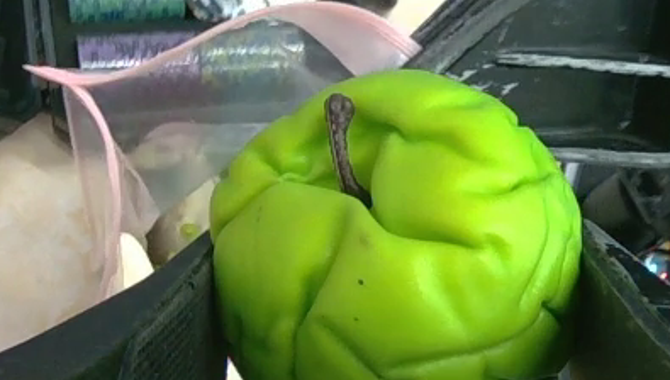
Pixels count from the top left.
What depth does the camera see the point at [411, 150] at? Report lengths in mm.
~115 millimetres
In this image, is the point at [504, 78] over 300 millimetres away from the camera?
no
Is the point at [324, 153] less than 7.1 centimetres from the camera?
no
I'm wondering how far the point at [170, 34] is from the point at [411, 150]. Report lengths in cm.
~36.8 centimetres
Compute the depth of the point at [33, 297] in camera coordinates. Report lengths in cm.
~43.7 centimetres
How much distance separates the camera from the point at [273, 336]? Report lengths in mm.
~112 millimetres
